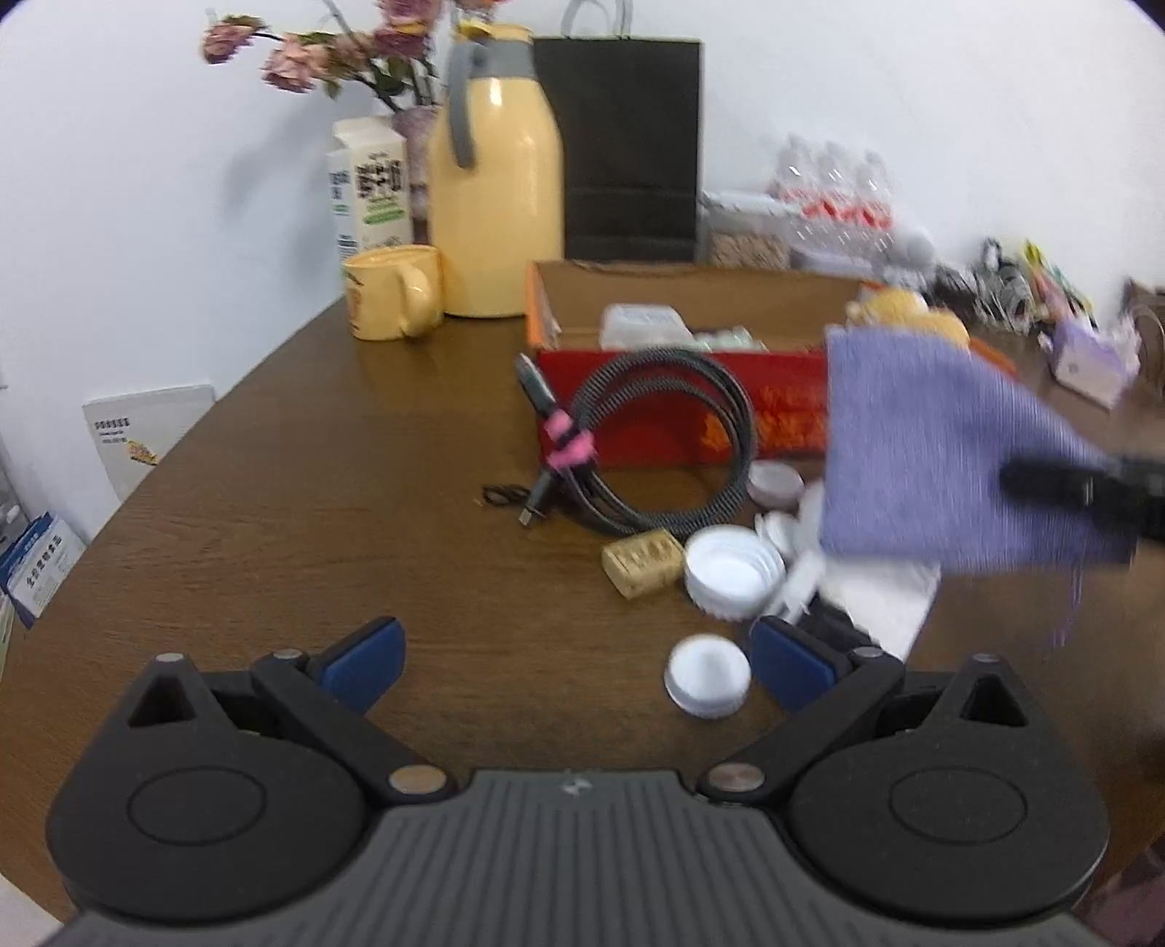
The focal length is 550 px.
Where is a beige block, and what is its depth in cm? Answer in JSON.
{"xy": [641, 560], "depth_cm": 22.3}
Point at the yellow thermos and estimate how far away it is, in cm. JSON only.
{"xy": [496, 204], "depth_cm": 46.7}
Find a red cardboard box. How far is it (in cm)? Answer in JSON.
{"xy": [654, 436], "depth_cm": 28.5}
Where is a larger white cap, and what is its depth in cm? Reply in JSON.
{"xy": [731, 575], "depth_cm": 21.0}
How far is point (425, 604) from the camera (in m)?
0.22
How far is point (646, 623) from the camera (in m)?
0.21
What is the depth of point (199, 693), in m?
0.07
